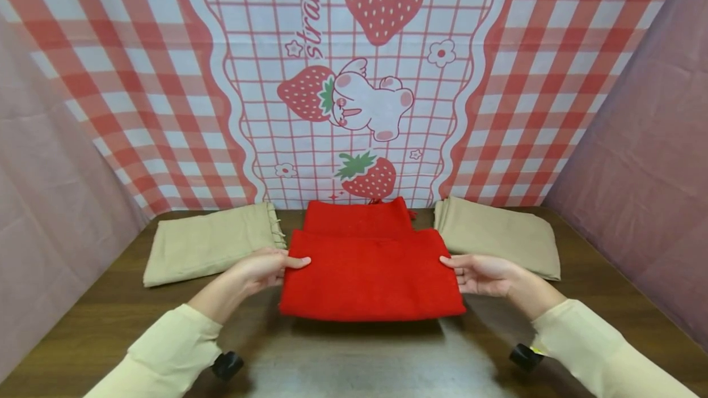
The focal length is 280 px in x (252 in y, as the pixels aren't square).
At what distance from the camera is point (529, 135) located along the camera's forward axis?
59.3 centimetres

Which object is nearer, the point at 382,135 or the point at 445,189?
the point at 382,135

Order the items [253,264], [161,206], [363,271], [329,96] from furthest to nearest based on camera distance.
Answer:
1. [161,206]
2. [329,96]
3. [363,271]
4. [253,264]

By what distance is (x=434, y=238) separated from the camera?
1.562 feet

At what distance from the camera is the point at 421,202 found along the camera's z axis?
705mm

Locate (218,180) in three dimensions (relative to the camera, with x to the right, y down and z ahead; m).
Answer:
(-0.307, -0.047, 0.622)

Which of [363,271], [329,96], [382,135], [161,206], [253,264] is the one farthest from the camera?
[161,206]

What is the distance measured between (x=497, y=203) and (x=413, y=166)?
264 millimetres

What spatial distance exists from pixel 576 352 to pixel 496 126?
1.453 ft

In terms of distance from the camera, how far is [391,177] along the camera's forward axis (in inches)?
25.68

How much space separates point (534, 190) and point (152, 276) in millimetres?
851

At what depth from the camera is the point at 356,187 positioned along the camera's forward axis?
65.7cm

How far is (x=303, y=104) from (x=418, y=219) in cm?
39.8

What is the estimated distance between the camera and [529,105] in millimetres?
549

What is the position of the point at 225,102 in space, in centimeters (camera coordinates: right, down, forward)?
(-23.1, -19.1, 49.0)

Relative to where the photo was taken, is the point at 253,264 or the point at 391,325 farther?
the point at 391,325

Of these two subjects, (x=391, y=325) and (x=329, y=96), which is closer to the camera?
(x=391, y=325)

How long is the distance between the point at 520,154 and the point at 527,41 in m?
0.251

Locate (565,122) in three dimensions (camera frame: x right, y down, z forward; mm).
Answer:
(443, -178, 581)

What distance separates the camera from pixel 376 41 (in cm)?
45.7

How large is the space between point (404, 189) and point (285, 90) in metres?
0.362

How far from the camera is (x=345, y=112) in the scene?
0.530m

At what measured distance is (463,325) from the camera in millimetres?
450
